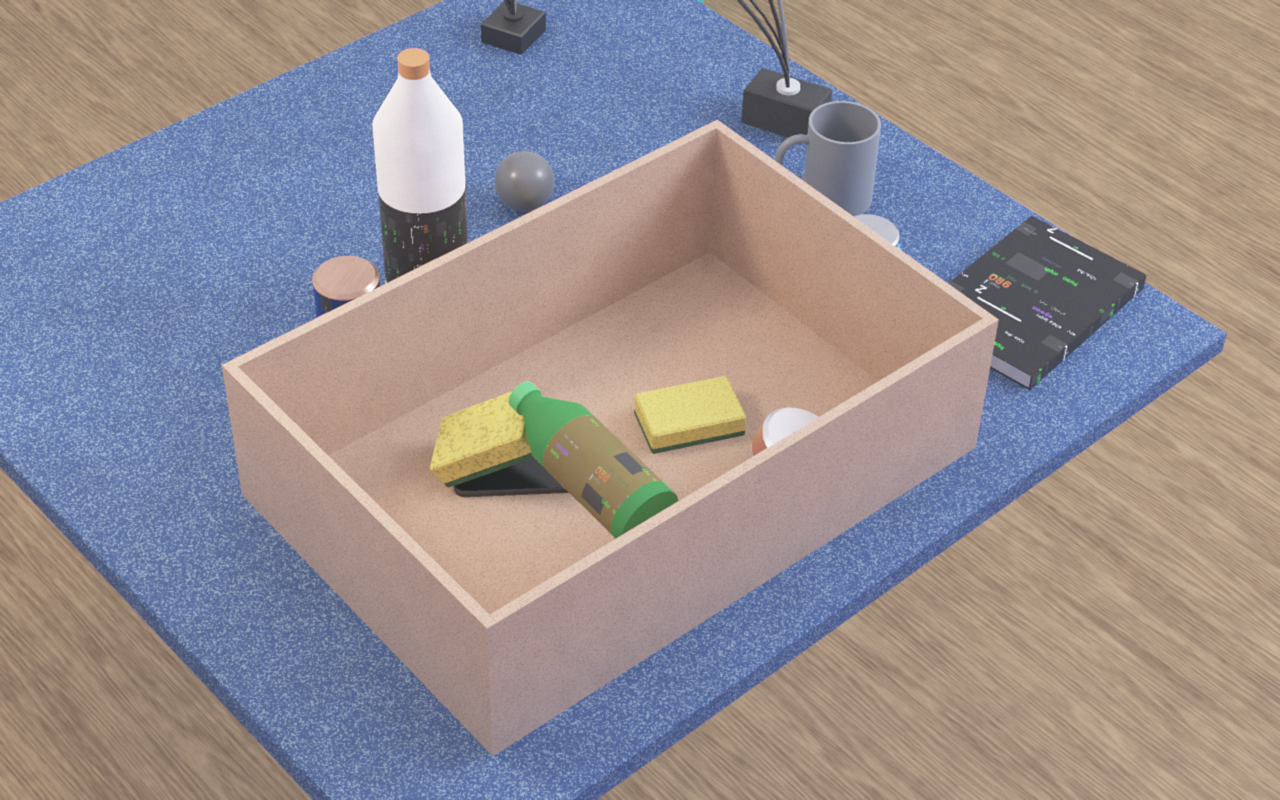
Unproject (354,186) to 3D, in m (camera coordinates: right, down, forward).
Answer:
(-0.321, -0.240, 2.425)

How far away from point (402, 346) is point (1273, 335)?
205.4 cm

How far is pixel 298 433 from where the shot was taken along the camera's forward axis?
189.9 centimetres

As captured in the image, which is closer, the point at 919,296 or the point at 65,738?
the point at 919,296

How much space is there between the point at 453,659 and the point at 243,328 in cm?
57.2

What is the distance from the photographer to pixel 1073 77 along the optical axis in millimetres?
4212

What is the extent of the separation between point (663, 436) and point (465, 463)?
0.20 metres

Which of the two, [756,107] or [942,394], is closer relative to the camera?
[942,394]

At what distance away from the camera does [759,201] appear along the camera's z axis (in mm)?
2231

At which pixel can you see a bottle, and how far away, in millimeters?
(590, 461), 1940 millimeters

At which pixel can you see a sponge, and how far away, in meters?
(479, 442), 2.042 meters

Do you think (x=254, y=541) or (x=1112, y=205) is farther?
(x=1112, y=205)

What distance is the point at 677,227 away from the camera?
2.29m

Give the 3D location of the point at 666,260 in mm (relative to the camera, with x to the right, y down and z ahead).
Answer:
(28, -149, 2305)

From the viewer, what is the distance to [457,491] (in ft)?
6.80

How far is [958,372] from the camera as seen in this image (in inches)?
79.98

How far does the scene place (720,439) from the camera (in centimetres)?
213.7

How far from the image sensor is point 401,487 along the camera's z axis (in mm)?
2084

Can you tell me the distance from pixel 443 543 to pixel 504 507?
73 millimetres
